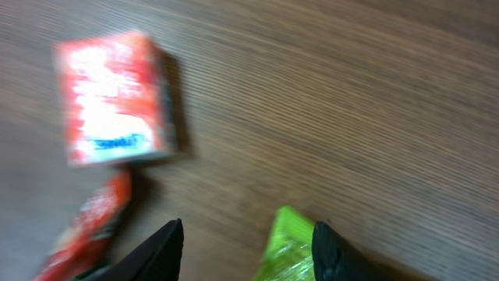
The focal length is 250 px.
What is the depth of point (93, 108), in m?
0.139
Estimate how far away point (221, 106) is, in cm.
16.4
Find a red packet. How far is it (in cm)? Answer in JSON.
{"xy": [111, 82], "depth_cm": 14.0}
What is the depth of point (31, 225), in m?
0.170
